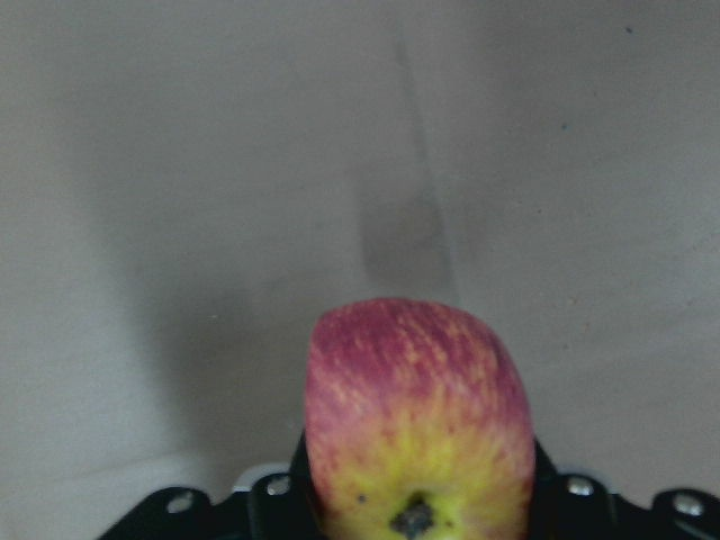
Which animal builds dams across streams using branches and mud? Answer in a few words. The beaver
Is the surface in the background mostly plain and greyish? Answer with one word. Yes
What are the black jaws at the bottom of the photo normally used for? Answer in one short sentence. They are used for gripping and holding objects.
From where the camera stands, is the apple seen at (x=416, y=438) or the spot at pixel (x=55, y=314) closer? apple seen at (x=416, y=438)
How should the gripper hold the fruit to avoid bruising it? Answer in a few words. Gently, without squeezing hard
